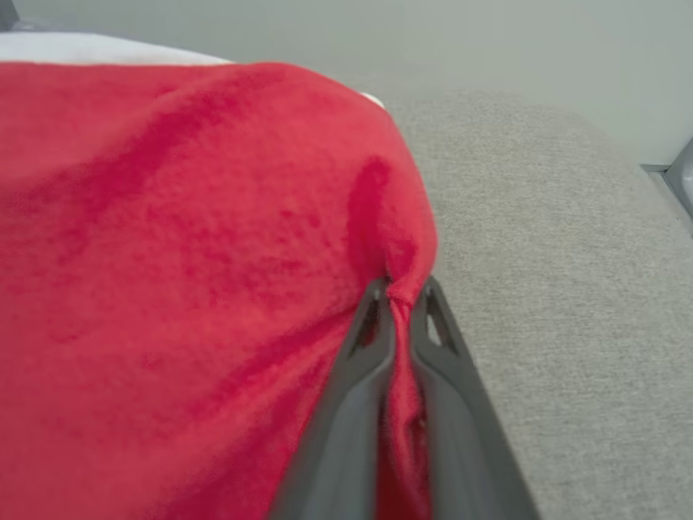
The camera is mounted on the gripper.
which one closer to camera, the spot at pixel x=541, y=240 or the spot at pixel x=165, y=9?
the spot at pixel x=541, y=240

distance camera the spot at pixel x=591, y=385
around 16.1 cm

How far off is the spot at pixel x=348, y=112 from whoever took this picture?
around 14.1 cm

